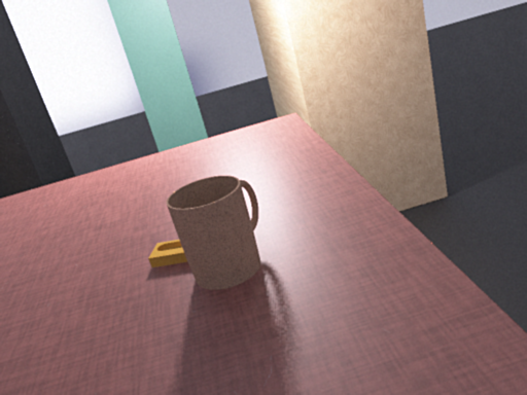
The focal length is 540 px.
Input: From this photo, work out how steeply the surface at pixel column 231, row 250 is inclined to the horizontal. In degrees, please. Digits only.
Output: 88
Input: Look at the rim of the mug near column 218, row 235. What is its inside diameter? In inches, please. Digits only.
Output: 3.5
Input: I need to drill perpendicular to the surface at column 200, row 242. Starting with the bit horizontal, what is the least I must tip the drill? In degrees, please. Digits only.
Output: 1
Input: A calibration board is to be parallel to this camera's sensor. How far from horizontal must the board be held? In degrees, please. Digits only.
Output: 67
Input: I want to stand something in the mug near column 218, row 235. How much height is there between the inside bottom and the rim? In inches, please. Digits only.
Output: 4.3
